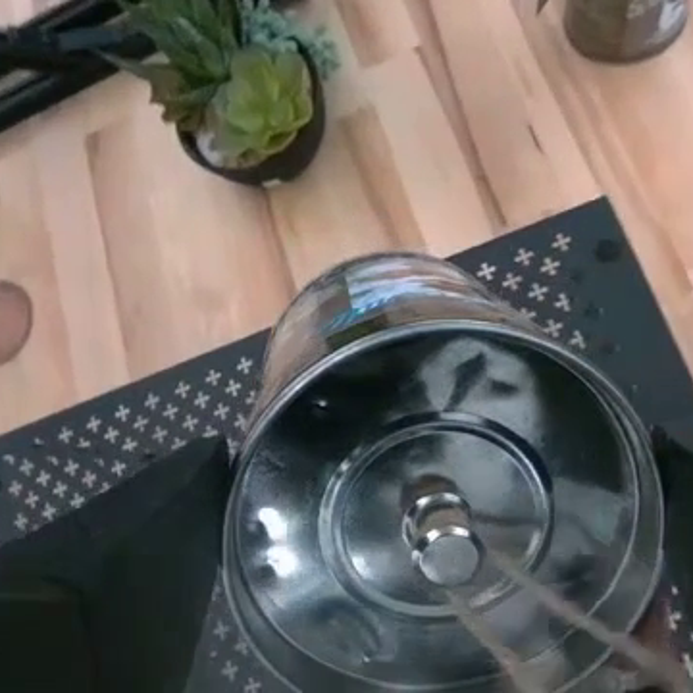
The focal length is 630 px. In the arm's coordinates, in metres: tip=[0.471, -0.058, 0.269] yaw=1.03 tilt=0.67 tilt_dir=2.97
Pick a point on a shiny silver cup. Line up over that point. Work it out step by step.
Shiny silver cup: at (436, 480)
Where the gripper would land: (433, 455)
Offset right in the image ≈ 0.002 m
Offset up in the image ≈ -0.005 m
Image right, in the arm's axes = (cos(yaw), sin(yaw)) = (cos(1.03), sin(1.03)) = (0.515, 0.857)
Image up, in the arm's axes = (-sin(yaw), cos(yaw)) = (-0.857, 0.515)
Move = offset right × image right + offset up × image up = 0.002 × (0.515, 0.857) + (-0.005) × (-0.857, 0.515) = (0.005, -0.001) m
Goal = tip + move = (0.471, -0.058) + (0.005, -0.001) = (0.476, -0.059) m
Distance to move = √(0.005² + (-0.001)²) = 0.005 m
Already lined up (within 0.02 m)? 0.005 < 0.02, so yes
